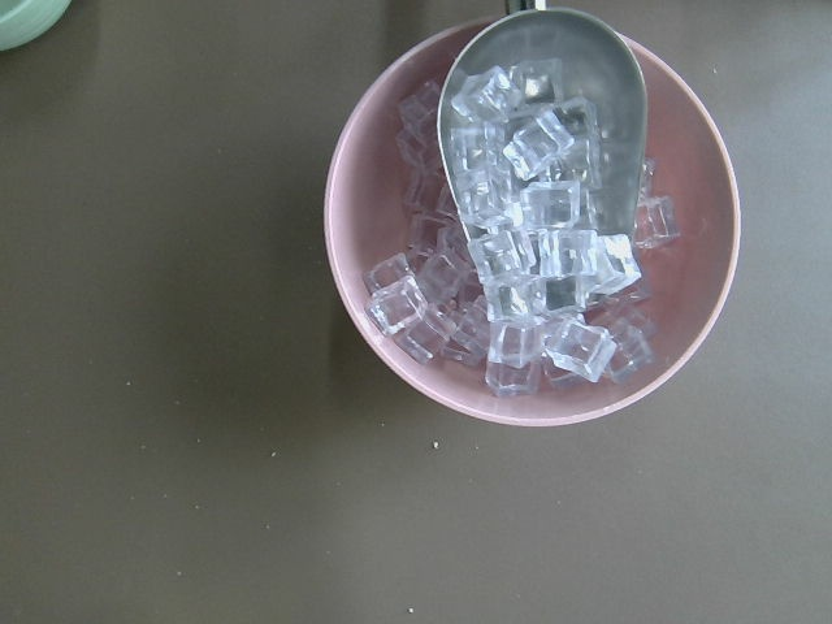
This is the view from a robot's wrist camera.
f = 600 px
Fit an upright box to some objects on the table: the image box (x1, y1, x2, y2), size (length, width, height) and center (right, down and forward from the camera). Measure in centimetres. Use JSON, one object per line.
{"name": "pink bowl", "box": [325, 21, 740, 426], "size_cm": [19.6, 18.7, 9.5], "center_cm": [5.4, -3.8, 33.1]}

